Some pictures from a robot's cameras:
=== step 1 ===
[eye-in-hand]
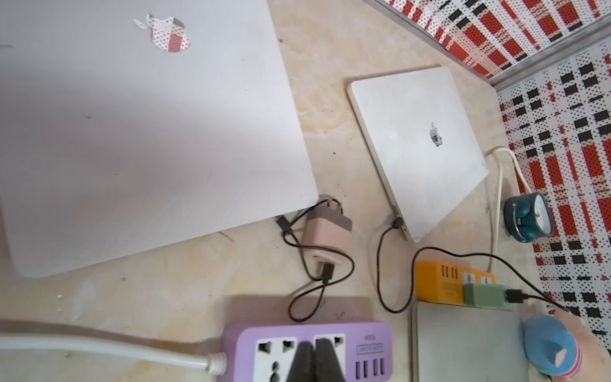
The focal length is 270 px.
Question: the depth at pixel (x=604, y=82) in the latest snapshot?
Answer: The camera depth at pixel (x=604, y=82) in the latest snapshot is 22.7 inches.

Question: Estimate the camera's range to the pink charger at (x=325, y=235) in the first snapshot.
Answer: In camera coordinates, the pink charger at (x=325, y=235) in the first snapshot has a depth of 9.7 inches.

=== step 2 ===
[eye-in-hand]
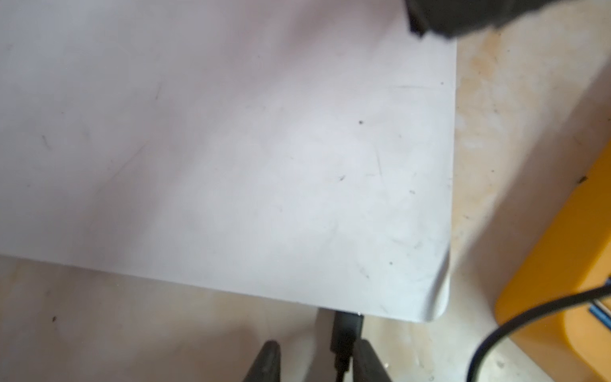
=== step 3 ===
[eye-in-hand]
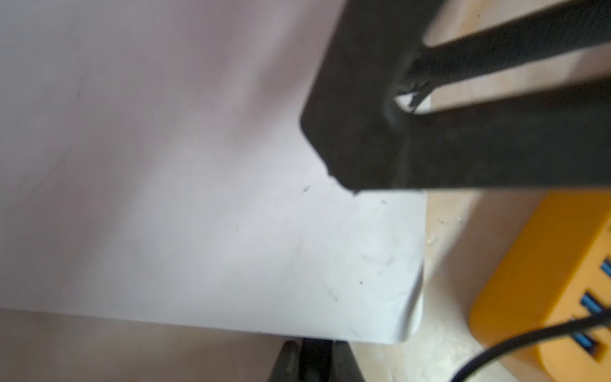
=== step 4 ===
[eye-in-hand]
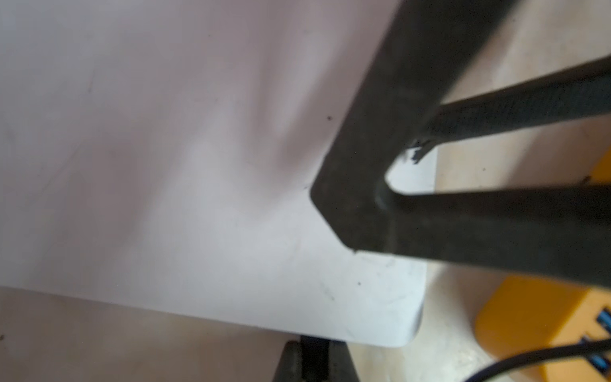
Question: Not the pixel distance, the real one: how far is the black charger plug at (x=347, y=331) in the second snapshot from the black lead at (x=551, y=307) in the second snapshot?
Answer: The estimated distance from the black lead at (x=551, y=307) in the second snapshot to the black charger plug at (x=347, y=331) in the second snapshot is 2.4 inches.

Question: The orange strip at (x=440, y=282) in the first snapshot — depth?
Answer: Along the camera's viewing axis, the orange strip at (x=440, y=282) in the first snapshot is 12.8 inches out.

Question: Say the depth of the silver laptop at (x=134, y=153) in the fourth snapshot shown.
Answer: From the look of it, the silver laptop at (x=134, y=153) in the fourth snapshot shown is 3.7 inches from the camera.

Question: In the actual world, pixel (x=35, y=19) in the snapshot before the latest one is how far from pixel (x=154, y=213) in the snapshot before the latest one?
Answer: The 3D distance between pixel (x=35, y=19) in the snapshot before the latest one and pixel (x=154, y=213) in the snapshot before the latest one comes to 3.0 inches.

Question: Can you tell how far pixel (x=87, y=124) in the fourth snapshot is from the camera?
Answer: Seen from the camera, pixel (x=87, y=124) in the fourth snapshot lies at a depth of 3.8 inches.

